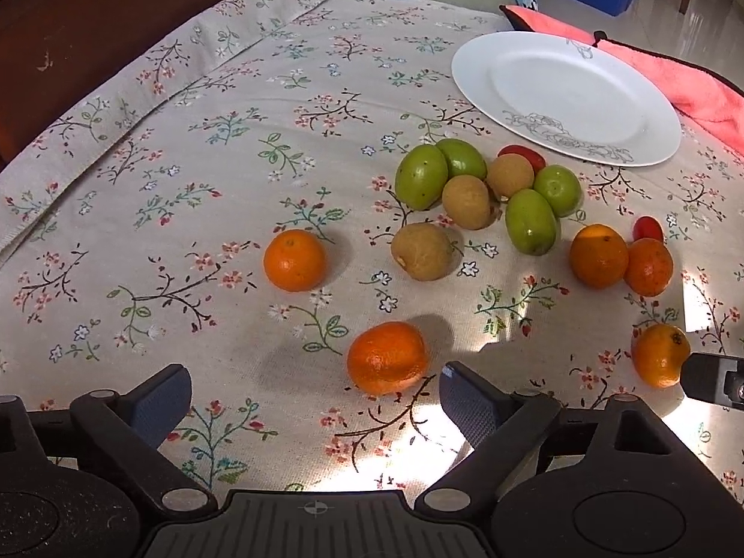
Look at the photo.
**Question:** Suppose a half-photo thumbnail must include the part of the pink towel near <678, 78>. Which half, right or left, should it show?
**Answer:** right

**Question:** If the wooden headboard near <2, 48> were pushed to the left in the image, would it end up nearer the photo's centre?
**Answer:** no

